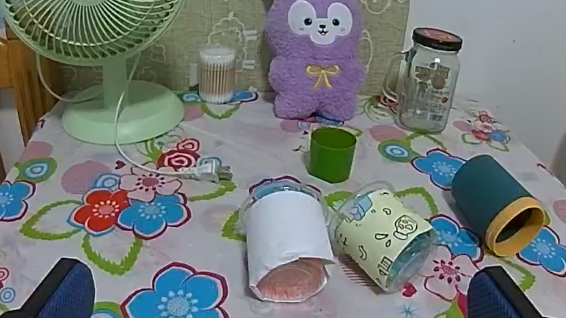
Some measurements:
Suppose the robot is aiming for the green desk fan but is positioned above the purple plush rabbit by mistake. To fix this, should it move right or left?

left

If the items were numbered upward starting from the bottom of the picture, which of the green desk fan or the cotton swab jar gets the larger number?

the green desk fan

Would 'it's to the right of the purple plush rabbit' be a correct hint for locating the cotton swab jar in this photo?

no

If a sheet slid horizontally across the camera's lens and covered the green desk fan before the cotton swab jar, which side did it come in from, left or right?

left

Which of the green desk fan or the cotton swab jar survives longer if the picture is cropped upward from its bottom?

the green desk fan

If a background remover erased everything farther away than the nearer of the cotton swab jar and the green desk fan, would the cotton swab jar survive?

no

